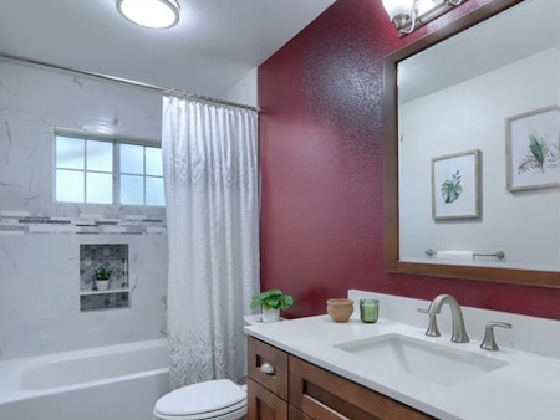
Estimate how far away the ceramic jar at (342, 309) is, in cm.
158.1
